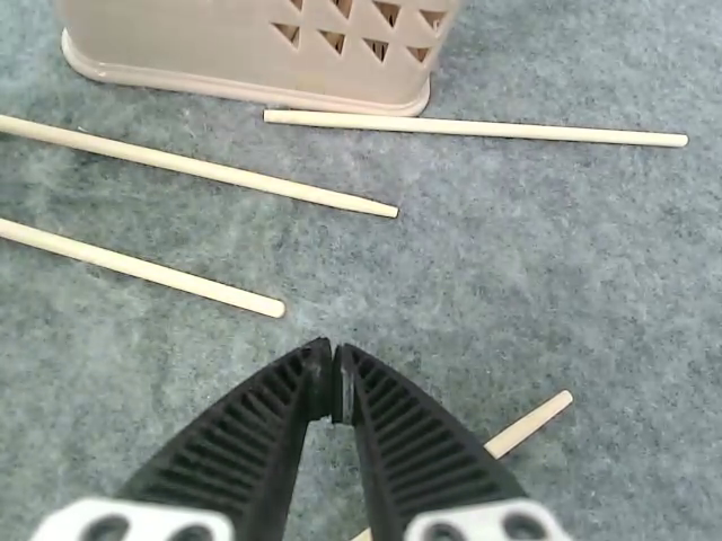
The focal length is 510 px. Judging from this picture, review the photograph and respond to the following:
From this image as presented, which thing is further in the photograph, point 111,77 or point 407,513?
point 111,77

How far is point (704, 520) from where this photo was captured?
16.3cm

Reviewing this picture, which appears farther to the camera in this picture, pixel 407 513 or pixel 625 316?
pixel 625 316

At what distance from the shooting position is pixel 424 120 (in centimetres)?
19.8

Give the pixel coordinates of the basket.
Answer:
(248,46)

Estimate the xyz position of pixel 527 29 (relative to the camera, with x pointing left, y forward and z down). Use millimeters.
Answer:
(-76, 229, -106)

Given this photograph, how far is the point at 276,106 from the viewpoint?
0.641 ft

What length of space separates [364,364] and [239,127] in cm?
11.3

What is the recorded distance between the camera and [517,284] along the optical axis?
183 mm

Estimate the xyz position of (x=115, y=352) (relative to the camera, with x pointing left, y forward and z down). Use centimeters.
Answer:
(7.5, 16.1, 2.6)

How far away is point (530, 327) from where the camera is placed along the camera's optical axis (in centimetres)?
17.9

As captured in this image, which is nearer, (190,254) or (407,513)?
(407,513)

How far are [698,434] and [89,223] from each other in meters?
0.218

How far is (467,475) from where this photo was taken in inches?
3.44

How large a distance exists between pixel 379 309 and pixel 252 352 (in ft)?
0.145

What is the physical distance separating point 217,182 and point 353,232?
53mm

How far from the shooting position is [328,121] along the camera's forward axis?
19.1 centimetres

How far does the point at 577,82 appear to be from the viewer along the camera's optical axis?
221mm
